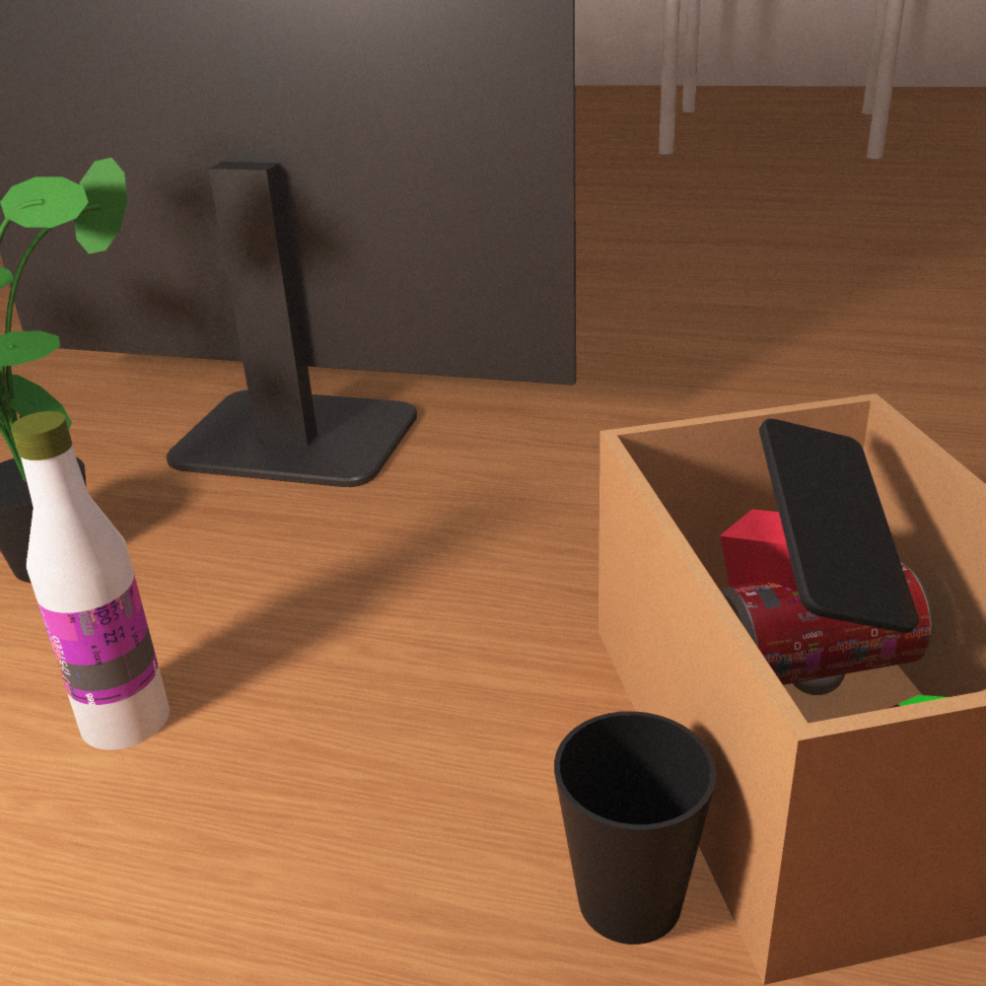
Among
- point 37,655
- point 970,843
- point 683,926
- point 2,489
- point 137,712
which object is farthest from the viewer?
point 2,489

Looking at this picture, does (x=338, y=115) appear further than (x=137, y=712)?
Yes

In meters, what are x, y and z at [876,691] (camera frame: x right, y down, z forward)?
(0.261, 0.136, 0.728)

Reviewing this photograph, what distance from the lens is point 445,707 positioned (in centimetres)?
73.8

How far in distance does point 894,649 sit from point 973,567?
0.068 metres

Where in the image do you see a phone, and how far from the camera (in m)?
[836, 528], 0.631 m

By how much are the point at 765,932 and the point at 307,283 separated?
692 mm

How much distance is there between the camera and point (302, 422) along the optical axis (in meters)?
1.043

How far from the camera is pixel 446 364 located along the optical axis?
999mm

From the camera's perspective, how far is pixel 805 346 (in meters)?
1.236

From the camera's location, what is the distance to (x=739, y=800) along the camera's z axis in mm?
546

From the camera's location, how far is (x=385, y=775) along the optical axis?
2.249 feet

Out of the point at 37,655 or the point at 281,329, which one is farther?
the point at 281,329

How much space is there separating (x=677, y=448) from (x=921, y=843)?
30.0 cm

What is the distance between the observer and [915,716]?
18.54 inches

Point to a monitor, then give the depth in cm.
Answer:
(303,202), 95.3 cm

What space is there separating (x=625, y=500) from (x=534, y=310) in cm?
32.2

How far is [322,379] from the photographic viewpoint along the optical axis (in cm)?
121.7

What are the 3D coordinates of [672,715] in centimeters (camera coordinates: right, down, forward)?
(10.8, 13.4, 64.1)
